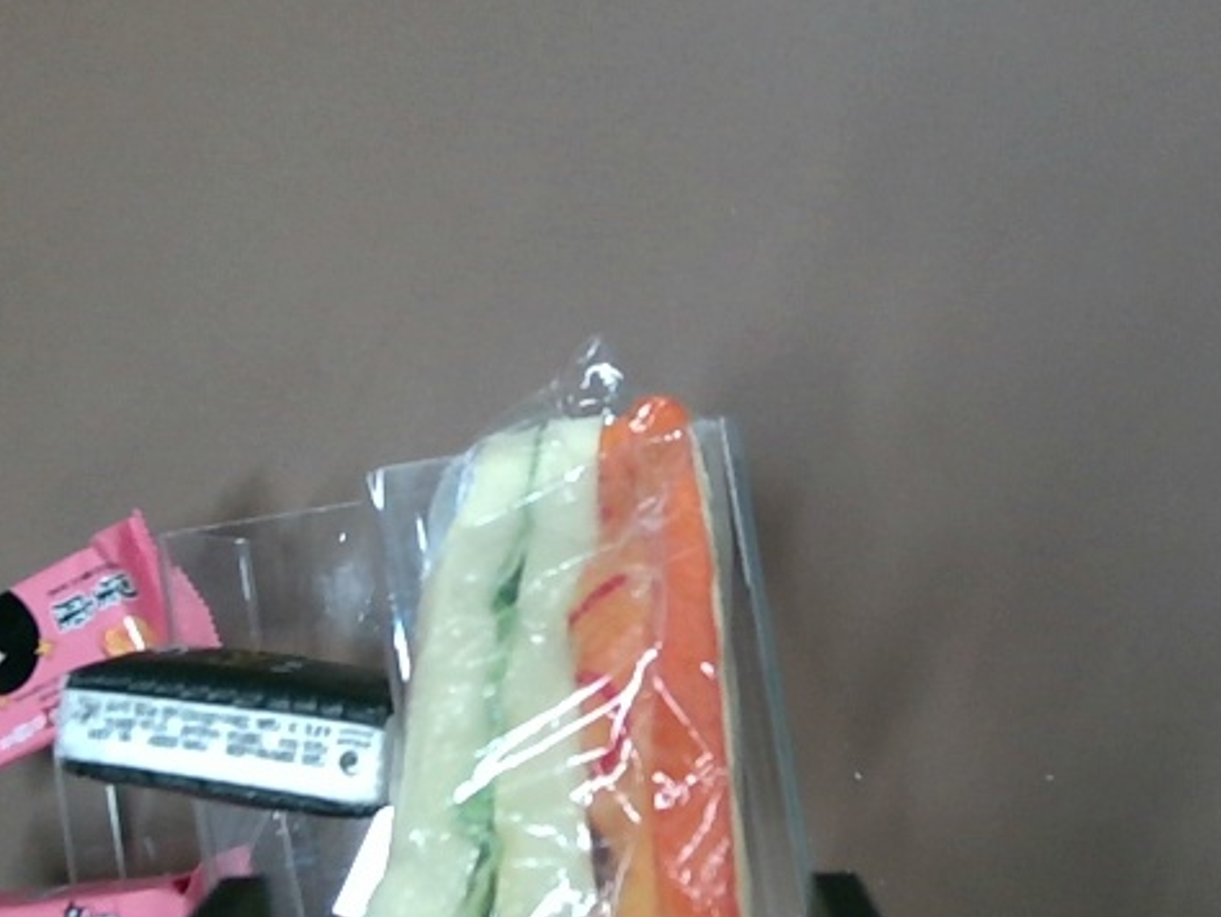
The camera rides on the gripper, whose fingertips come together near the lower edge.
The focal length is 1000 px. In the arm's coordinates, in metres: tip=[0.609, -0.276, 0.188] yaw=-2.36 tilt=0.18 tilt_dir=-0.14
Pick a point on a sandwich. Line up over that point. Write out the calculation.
Sandwich: at (562, 830)
Where the gripper would land: (549, 890)
Error right in the picture ≈ 0.007 m
Error up in the picture ≈ 0.016 m
Picture right, in the arm's axes = (cos(yaw), sin(yaw)) = (cos(-2.36), sin(-2.36)) = (-0.710, -0.704)
Picture up, in the arm's axes = (-sin(yaw), cos(yaw)) = (0.704, -0.710)
Move = error right × picture right + error up × picture up = 0.007 × (-0.710, -0.704) + 0.016 × (0.704, -0.710) = (0.006, -0.016) m
Goal = tip + move = (0.609, -0.276) + (0.006, -0.016) = (0.615, -0.292) m
Length of the move = √(0.006² + (-0.016)²) = 0.017 m
Lined up before the move (within 0.02 m)? 0.017 < 0.02, so yes
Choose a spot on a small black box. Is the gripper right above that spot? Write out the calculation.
Small black box: at (225, 727)
Where the gripper would land: (549, 890)
Error right in the picture ≈ -0.081 m
Error up in the picture ≈ 0.017 m
Picture right, in the arm's axes = (cos(yaw), sin(yaw)) = (cos(-2.36), sin(-2.36)) = (-0.710, -0.704)
Picture up, in the arm's axes = (-sin(yaw), cos(yaw)) = (0.704, -0.710)
Move = error right × picture right + error up × picture up = -0.081 × (-0.710, -0.704) + 0.017 × (0.704, -0.710) = (0.069, 0.045) m
Goal = tip + move = (0.609, -0.276) + (0.069, 0.045) = (0.678, -0.231) m
Length of the move = √(0.069² + 0.045²) = 0.082 m
Lined up (within 0.02 m)? 0.082 ≥ 0.02, so no
